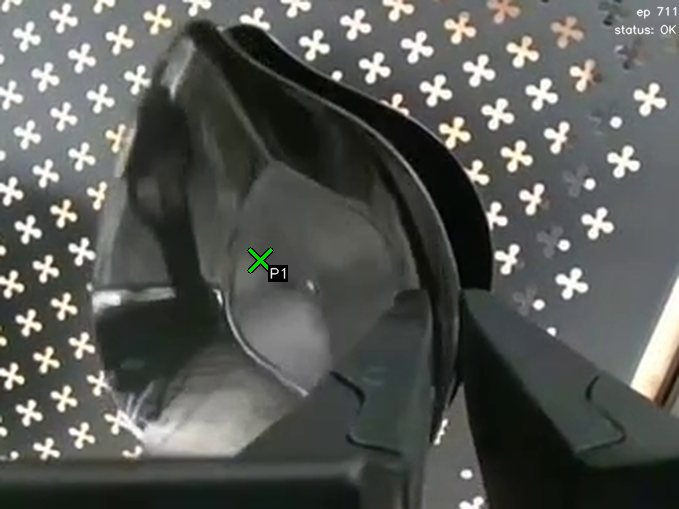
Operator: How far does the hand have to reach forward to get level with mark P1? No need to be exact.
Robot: 4 cm
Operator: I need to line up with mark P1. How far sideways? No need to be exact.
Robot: 4 cm to the left
